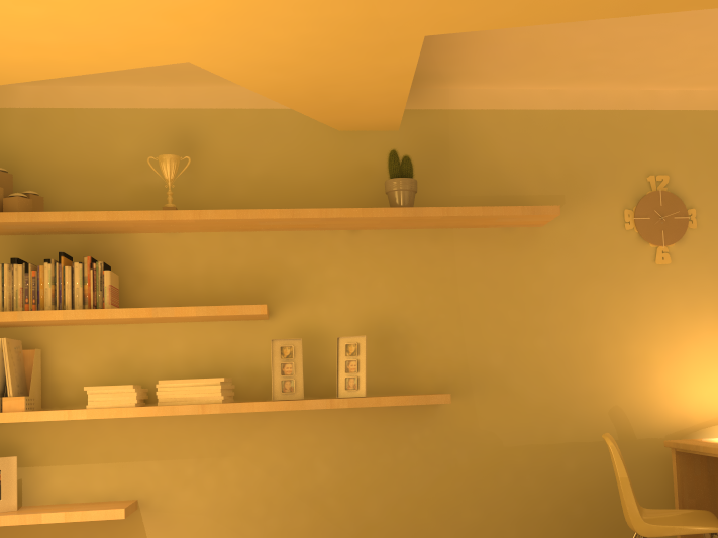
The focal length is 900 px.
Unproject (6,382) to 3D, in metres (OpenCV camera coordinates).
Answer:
(-1.43, 0.46, 3.74)

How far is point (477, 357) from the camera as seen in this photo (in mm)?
4069

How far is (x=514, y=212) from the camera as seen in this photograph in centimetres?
387

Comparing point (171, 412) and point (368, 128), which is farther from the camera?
point (368, 128)

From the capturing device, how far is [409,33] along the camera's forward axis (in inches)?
116

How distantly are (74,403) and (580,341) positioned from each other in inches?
89.6

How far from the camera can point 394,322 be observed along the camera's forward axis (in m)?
4.07

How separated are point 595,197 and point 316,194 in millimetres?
1317

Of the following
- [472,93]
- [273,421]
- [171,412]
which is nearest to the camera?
[171,412]

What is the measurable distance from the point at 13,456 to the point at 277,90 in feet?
6.00

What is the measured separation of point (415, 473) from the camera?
13.1 feet

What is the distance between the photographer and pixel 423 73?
4.03m

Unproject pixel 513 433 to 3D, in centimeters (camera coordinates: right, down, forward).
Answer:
(71, 75, 403)

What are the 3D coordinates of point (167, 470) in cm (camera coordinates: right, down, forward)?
(-83, 88, 391)

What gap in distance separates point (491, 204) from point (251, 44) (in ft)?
5.15

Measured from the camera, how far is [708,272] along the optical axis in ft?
13.8

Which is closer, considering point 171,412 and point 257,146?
point 171,412

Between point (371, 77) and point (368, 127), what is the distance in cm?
64

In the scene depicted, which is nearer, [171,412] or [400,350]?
[171,412]

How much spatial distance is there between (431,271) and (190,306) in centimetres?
109

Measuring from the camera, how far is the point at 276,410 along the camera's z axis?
3679mm

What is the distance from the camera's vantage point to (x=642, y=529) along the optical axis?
10.8 ft

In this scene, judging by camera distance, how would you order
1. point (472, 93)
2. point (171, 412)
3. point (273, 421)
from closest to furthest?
1. point (171, 412)
2. point (273, 421)
3. point (472, 93)
